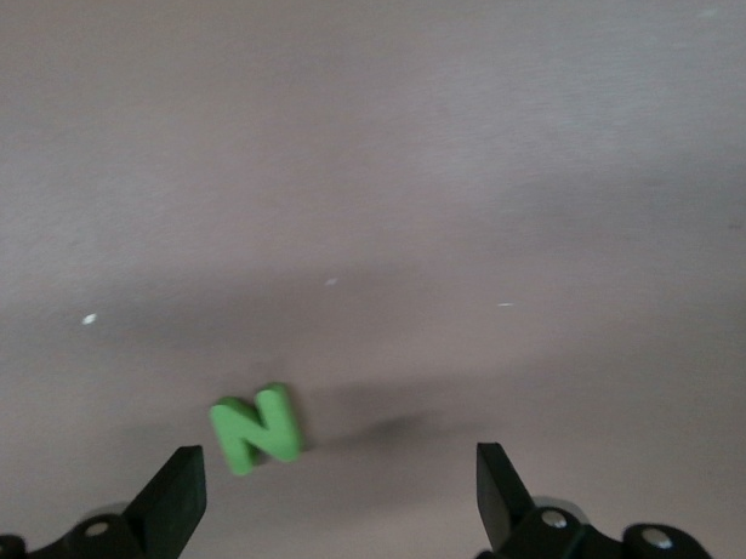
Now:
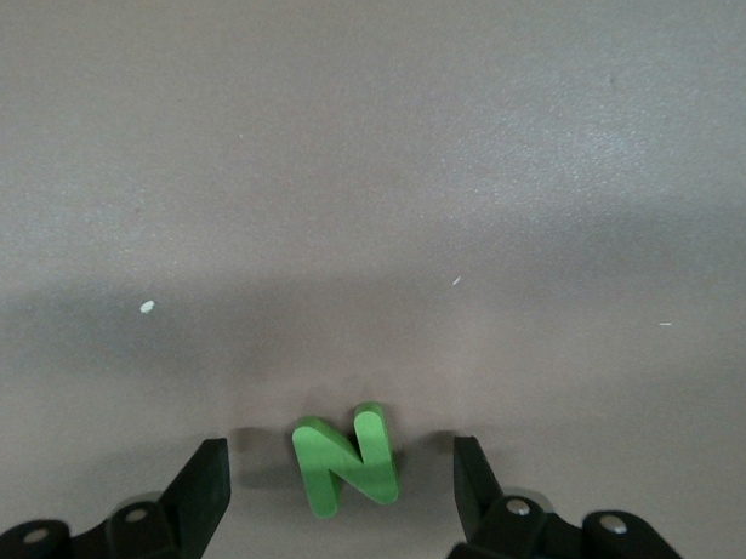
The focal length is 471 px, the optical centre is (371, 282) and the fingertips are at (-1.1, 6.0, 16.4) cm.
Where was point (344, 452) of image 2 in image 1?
[252, 423]
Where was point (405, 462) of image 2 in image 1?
[306, 427]
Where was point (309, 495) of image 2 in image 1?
[228, 458]
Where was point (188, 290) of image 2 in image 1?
[123, 303]
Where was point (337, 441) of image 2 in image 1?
[247, 415]
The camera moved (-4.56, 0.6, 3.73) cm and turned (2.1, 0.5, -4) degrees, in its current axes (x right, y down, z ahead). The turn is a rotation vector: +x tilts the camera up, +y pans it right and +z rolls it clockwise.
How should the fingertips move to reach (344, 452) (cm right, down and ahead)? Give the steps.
Same point in image 1: (252, 423)
Lens distortion: small
With the camera's turn undone = (252, 423) rotated by (-2.1, -0.5, 4) degrees = (236, 433)
Disparity in x = 236 - 344 = -108 px
Pixels from centre = 236 - 371 = -135 px
Depth = (focal length * move right - pixels from centre * move ahead) / disparity = (471 * (-4.56) - (-135) * 3.73) / (-108) = (-2147.76 - (-503.55)) / (-108) = -1644.21 / (-108) = 15.2 cm
Right of the camera = (x - centre x) * depth / focal length = (344 - 371) * 15.2 / 471 = -0.9 cm
Down from the camera = (y - centre y) * depth / focal length = (452 - 282) * 15.2 / 471 = 5.5 cm
Offset = (right, down, depth) - fingertips = (-0.9, 5.5, 15.2) - (-1.1, 6.0, 16.4) = (0.2, -0.5, -1.2) cm
Would closing now pinch that exact spot? yes
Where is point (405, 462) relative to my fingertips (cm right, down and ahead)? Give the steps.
Same point in image 1: (306, 427)
Lens distortion: small
With the camera's turn undone = (306, 427) rotated by (-2.1, -0.5, 4) degrees = (290, 441)
Disparity in x = 290 - 405 = -115 px
Pixels from centre = 290 - 371 = -81 px
Depth = (focal length * move right - pixels from centre * move ahead) / disparity = (471 * (-4.56) - (-81) * 3.73) / (-115) = (-2147.76 - (-302.13)) / (-115) = -1845.63 / (-115) = 16.0 cm
Right of the camera = (x - centre x) * depth / focal length = (405 - 371) * 16.0 / 471 = 1.2 cm
Down from the camera = (y - centre y) * depth / focal length = (462 - 282) * 16.0 / 471 = 6.1 cm
Offset = (right, down, depth) - fingertips = (1.2, 6.1, 16.0) - (-1.1, 6.0, 16.4) = (2.3, 0.1, -0.4) cm
Would closing now pinch that exact spot? maybe
